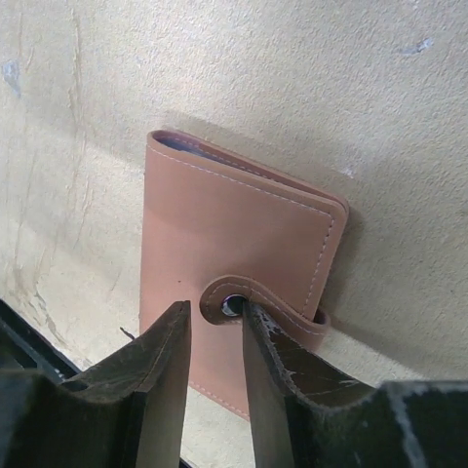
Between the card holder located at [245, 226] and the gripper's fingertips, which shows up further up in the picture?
the card holder located at [245, 226]

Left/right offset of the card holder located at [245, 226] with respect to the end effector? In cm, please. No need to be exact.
right: 1cm

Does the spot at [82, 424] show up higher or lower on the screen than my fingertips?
lower

